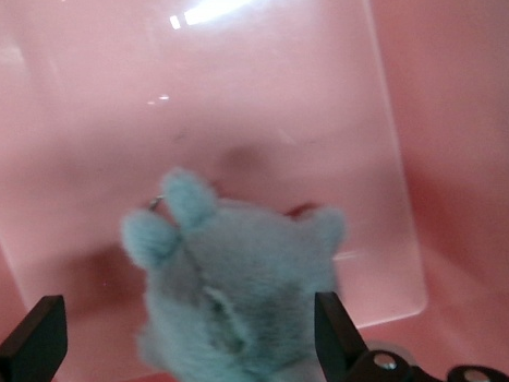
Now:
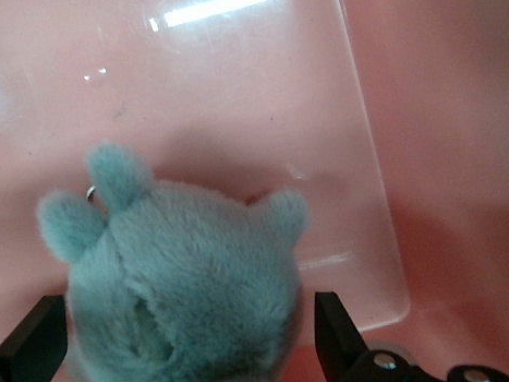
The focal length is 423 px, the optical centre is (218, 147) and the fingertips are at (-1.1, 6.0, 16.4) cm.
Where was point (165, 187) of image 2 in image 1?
[228, 207]
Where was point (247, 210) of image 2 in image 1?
[298, 226]
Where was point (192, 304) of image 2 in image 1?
[260, 307]
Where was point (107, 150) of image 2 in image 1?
[181, 175]
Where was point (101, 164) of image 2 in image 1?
[175, 188]
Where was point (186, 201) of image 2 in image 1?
[248, 221]
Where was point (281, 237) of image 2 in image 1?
[325, 248]
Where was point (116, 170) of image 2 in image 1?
[187, 193]
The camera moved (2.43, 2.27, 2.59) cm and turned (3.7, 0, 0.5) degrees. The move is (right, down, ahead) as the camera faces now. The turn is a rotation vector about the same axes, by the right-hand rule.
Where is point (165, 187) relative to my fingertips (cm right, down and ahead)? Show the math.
Same point in image 1: (228, 207)
Lens distortion: small
Corrected for the turn = (228, 207) rotated by (-3.7, 0, -0.5) degrees = (229, 235)
Parallax in x = 229 − 165 = 64 px
Pixels from centre = 229 − 218 = 11 px
Depth = (focal length × move right − pixels from centre × move ahead) / parallax = (423 × 2.43 − 11 × 2.59) / 64 = (1027.89 − 28.49) / 64 = 999.4 / 64 = 15.6 cm
Right of the camera = (x − centre x) × depth / focal length = (165 − 218) × 15.6 / 423 = -2.0 cm
Down from the camera = (y − centre y) × depth / focal length = (187 − 147) × 15.6 / 423 = 1.5 cm
From the fingertips = (right, down, depth) − fingertips = (-2.0, 1.5, 15.6) − (-1.1, 6.0, 16.4) = (-0.9, -4.5, -0.8) cm
Between the fingers? no
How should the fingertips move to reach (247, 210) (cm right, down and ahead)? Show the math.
Same point in image 1: (298, 226)
Lens distortion: small
Corrected for the turn = (298, 226) rotated by (-3.7, 0, -0.5) degrees = (300, 254)
Parallax in x = 300 − 247 = 53 px
Pixels from centre = 300 − 218 = 82 px
Depth = (focal length × move right − pixels from centre × move ahead) / parallax = (423 × 2.43 − 82 × 2.59) / 53 = (1027.89 − 212.38) / 53 = 815.51 / 53 = 15.4 cm
Right of the camera = (x − centre x) × depth / focal length = (247 − 218) × 15.4 / 423 = 1.1 cm
Down from the camera = (y − centre y) × depth / focal length = (210 − 147) × 15.4 / 423 = 2.3 cm
From the fingertips = (right, down, depth) − fingertips = (1.1, 2.3, 15.4) − (-1.1, 6.0, 16.4) = (2.2, -3.7, -1.0) cm
Between the fingers? no
